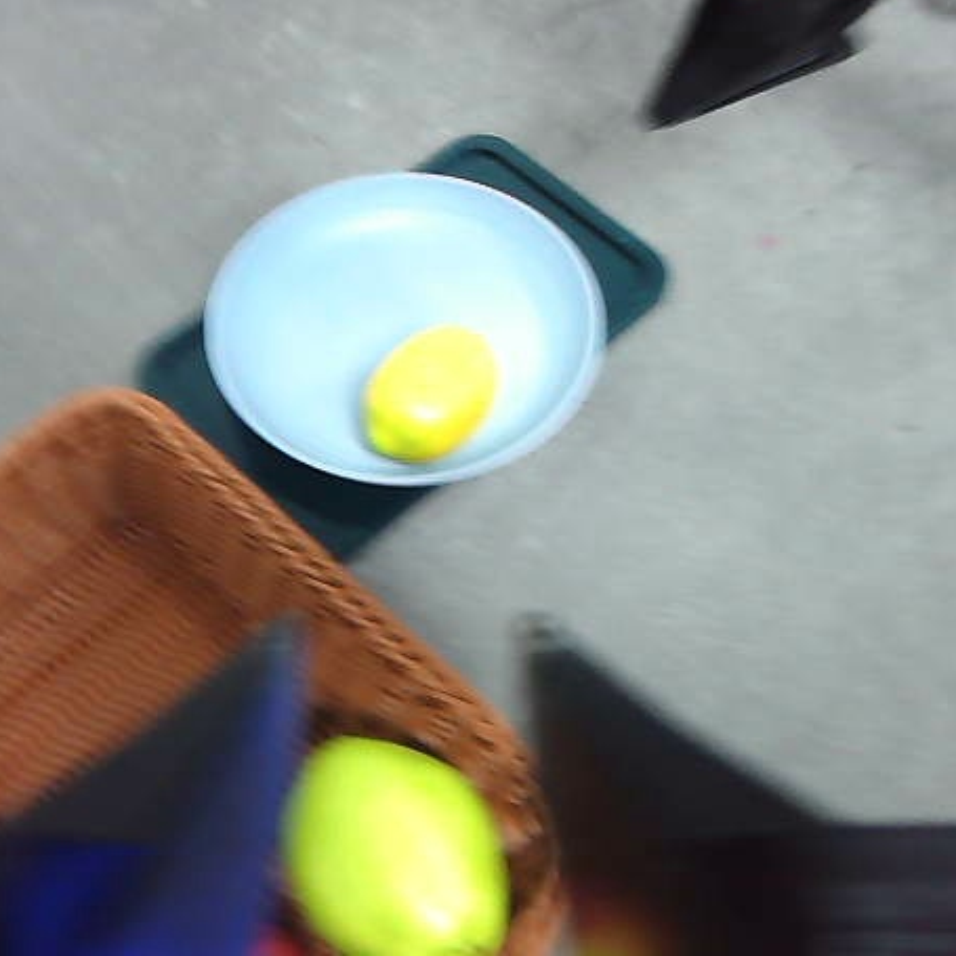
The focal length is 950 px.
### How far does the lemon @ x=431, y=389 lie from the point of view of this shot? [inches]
17.4 in.

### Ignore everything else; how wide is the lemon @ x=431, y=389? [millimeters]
74 mm.

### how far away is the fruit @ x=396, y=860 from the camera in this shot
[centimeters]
31.0 cm.

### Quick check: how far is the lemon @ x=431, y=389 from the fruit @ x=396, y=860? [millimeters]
209 mm.

